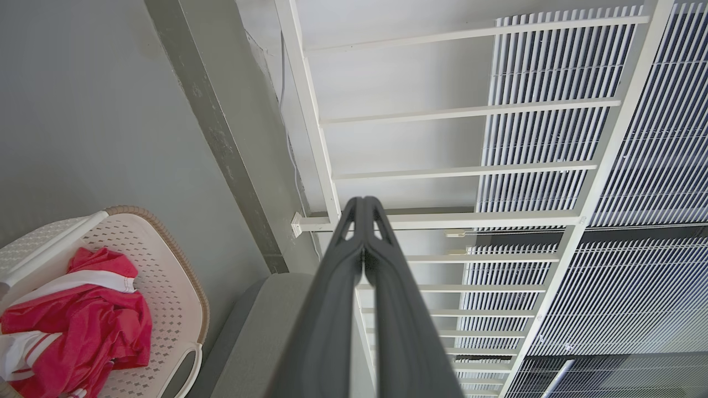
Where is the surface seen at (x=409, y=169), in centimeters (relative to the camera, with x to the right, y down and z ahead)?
(22.8, -8.5, 110.4)

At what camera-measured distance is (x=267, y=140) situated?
849 millimetres

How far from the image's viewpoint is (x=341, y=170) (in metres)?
1.15

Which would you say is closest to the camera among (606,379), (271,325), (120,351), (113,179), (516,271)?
(120,351)

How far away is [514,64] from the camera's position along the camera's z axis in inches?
28.41

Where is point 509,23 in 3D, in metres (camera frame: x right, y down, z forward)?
(0.404, -0.432, 0.678)

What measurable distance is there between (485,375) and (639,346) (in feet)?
2.73

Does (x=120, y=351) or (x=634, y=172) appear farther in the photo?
(x=634, y=172)

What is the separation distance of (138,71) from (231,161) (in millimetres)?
274

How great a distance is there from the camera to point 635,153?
0.84 metres

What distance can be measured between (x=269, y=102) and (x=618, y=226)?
1.36m

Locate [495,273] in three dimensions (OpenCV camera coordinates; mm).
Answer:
(593, 349, 1110)

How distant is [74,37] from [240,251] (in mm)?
597

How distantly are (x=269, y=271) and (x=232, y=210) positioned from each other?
30.0 centimetres

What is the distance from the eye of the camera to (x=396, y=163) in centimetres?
110.2

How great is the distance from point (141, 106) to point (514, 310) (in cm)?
148.5

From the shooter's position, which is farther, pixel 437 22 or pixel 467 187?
pixel 467 187

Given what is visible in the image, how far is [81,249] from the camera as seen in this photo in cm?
38.1

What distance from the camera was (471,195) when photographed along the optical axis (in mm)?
1113

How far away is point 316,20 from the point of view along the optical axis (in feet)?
2.68

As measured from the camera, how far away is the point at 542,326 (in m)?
1.31

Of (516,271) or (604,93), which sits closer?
(604,93)

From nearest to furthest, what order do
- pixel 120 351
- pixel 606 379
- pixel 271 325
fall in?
pixel 120 351, pixel 271 325, pixel 606 379
